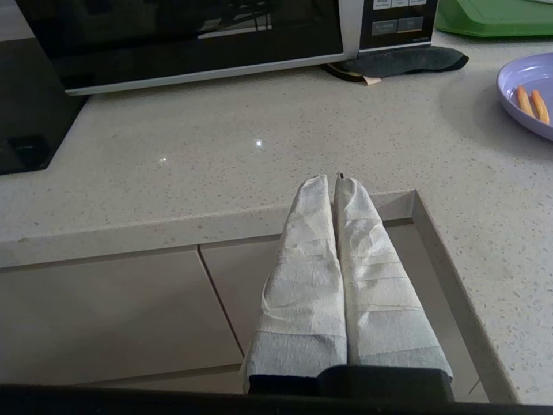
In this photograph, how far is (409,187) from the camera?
0.339 meters

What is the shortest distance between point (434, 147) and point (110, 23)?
0.388 m

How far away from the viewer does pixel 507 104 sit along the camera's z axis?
38.3 centimetres

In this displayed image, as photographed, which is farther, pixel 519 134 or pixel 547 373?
pixel 519 134

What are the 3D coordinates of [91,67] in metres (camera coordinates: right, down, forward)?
(-0.228, -0.173, 0.468)

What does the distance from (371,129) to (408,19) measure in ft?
0.529

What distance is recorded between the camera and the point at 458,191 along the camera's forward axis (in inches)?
12.93

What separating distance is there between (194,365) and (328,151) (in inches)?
14.84

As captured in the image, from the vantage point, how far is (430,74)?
19.06 inches

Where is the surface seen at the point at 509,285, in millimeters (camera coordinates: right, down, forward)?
(170, 57, 262)

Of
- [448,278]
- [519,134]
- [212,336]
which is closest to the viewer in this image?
[448,278]

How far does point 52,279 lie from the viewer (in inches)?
14.89

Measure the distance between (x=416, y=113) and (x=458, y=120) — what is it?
46 millimetres

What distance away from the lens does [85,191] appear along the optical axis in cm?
39.6

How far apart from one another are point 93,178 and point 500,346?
1.332ft

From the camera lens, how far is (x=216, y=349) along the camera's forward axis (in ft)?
1.707

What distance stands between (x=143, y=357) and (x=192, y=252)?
245 millimetres

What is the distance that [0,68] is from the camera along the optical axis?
644mm

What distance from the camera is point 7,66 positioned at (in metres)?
0.648

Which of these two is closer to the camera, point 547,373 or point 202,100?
point 547,373

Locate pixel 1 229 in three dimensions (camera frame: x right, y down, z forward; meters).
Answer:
(-0.266, 0.021, 0.370)

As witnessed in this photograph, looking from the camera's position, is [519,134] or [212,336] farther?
[212,336]

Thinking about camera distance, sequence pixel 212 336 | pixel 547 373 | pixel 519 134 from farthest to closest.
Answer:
pixel 212 336 → pixel 519 134 → pixel 547 373
